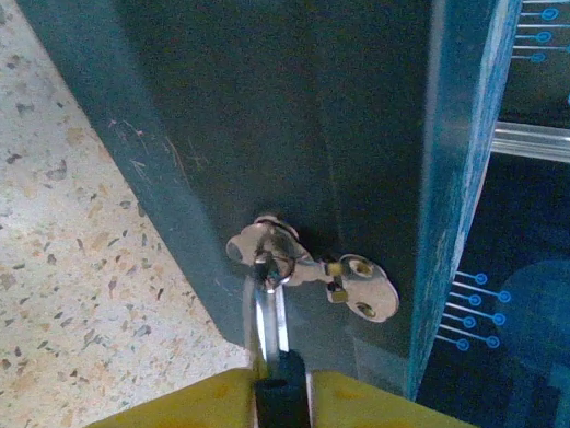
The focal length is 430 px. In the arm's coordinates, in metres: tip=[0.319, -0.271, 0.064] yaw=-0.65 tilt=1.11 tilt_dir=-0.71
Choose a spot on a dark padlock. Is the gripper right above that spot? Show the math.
Dark padlock: pixel (283, 425)
Where the gripper would land: (108, 319)
Gap right in the picture ≈ -0.009 m, after correcting for the viewing angle (in raw pixels, the point is right of the landing spot)
Gap up in the picture ≈ 0.003 m
Picture right, in the arm's axes = (cos(yaw), sin(yaw)) = (cos(-0.65), sin(-0.65)) = (0.796, -0.605)
Picture up, in the arm's axes = (-sin(yaw), cos(yaw)) = (0.605, 0.796)
Move = gap right × picture right + gap up × picture up = -0.009 × (0.796, -0.605) + 0.003 × (0.605, 0.796) = (-0.005, 0.008) m
Target = tip + move = (0.319, -0.271) + (-0.005, 0.008) = (0.314, -0.263) m
Length of the move = √((-0.005)² + 0.008²) = 0.009 m
Lined up (within 0.02 m)? 0.009 < 0.02, so yes
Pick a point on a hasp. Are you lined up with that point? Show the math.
Hasp: pixel (278, 247)
Where the gripper would land: (108, 319)
Gap right in the picture ≈ 0.013 m
Gap up in the picture ≈ 0.029 m
Picture right, in the arm's axes = (cos(yaw), sin(yaw)) = (cos(-0.65), sin(-0.65)) = (0.796, -0.605)
Picture up, in the arm's axes = (-sin(yaw), cos(yaw)) = (0.605, 0.796)
Move = gap right × picture right + gap up × picture up = 0.013 × (0.796, -0.605) + 0.029 × (0.605, 0.796) = (0.028, 0.015) m
Target = tip + move = (0.319, -0.271) + (0.028, 0.015) = (0.347, -0.256) m
Length of the move = √(0.028² + 0.015²) = 0.032 m
Lined up (within 0.02 m)? 0.032 ≥ 0.02, so no
